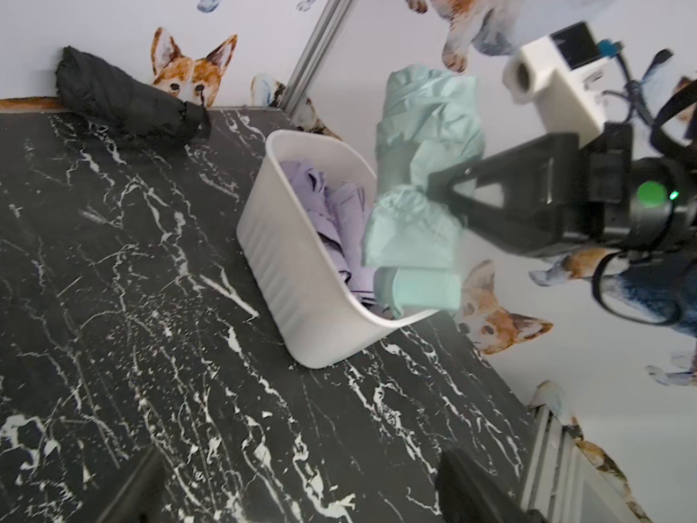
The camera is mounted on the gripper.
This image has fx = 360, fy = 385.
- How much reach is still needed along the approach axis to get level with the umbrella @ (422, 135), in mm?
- 196 mm
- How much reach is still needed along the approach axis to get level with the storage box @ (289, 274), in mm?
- 269 mm
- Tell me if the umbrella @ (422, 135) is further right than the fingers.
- Yep
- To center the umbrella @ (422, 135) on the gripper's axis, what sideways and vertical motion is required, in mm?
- Right by 83 mm, then up by 51 mm
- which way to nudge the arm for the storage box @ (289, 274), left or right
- Left
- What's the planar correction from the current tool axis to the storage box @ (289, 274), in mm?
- Left by 13 mm, then down by 90 mm
